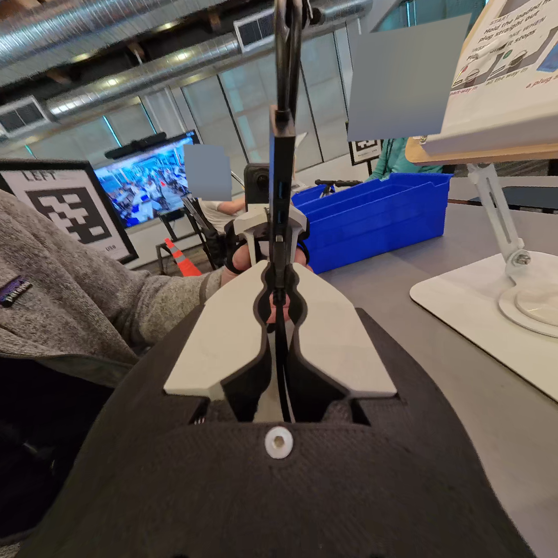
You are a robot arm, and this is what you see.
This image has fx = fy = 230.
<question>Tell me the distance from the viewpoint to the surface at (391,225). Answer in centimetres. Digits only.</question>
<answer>40.4</answer>
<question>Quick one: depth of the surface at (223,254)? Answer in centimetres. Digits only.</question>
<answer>245.2</answer>
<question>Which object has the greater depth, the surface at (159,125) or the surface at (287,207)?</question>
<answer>surface at (159,125)</answer>
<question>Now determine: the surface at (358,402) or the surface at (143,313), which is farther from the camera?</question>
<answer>surface at (143,313)</answer>
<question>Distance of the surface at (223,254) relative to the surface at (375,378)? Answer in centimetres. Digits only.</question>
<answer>247.7</answer>
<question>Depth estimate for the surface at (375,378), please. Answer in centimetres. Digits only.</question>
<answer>6.8</answer>
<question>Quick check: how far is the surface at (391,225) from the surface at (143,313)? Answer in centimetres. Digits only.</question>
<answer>44.2</answer>
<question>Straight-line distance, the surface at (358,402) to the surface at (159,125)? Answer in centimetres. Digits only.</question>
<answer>526.6</answer>
